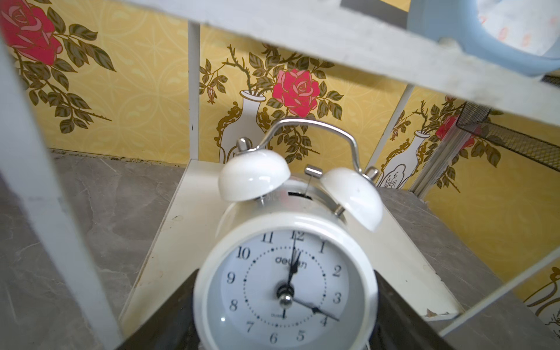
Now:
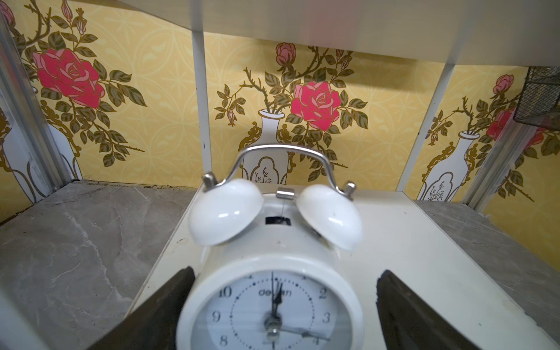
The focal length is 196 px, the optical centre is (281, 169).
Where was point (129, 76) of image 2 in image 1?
[94, 34]
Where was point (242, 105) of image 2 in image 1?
[224, 83]
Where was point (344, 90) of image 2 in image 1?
[323, 81]
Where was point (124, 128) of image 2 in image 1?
[87, 92]
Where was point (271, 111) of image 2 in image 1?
[253, 93]
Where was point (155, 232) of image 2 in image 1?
[130, 207]
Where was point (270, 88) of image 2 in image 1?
[254, 70]
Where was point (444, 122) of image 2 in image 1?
[405, 121]
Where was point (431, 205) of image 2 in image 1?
[386, 191]
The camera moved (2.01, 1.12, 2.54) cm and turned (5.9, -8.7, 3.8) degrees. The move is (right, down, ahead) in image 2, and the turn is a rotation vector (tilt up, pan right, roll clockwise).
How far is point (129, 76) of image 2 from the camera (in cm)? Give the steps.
Match in image 1: (94, 34)
Lens distortion: small, but non-square pixels can throw off triangulation
Depth ≈ 43.6 cm
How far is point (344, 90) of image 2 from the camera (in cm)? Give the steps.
Match in image 1: (323, 81)
Lens distortion: small, but non-square pixels can throw off triangulation
Depth ≈ 48.1 cm
